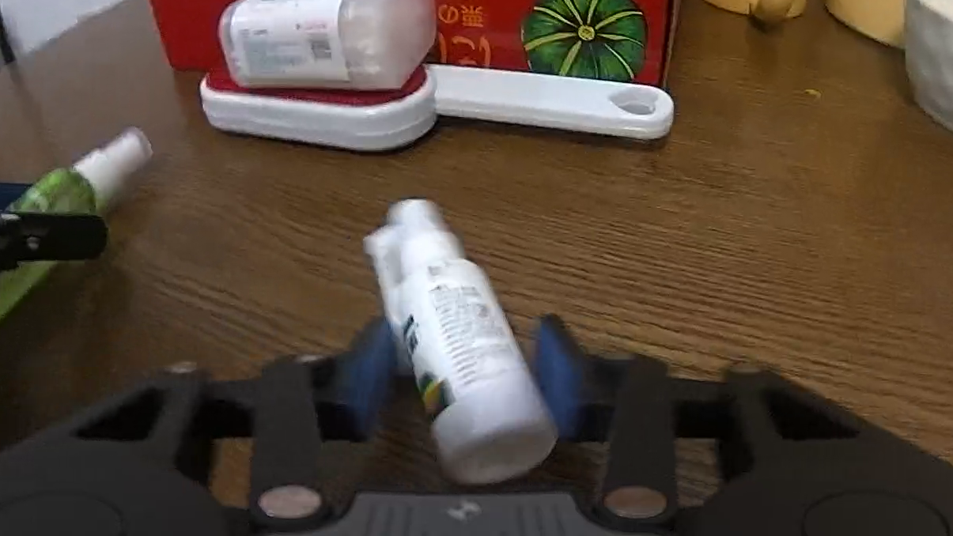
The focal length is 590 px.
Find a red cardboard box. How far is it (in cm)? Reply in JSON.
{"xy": [510, 18], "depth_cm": 26.4}
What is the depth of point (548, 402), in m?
0.112
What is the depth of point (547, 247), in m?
0.207
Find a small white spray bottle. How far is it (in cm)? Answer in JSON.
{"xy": [493, 424], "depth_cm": 10.8}
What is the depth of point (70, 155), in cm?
29.2
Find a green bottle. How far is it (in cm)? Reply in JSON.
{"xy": [88, 186], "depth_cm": 21.9}
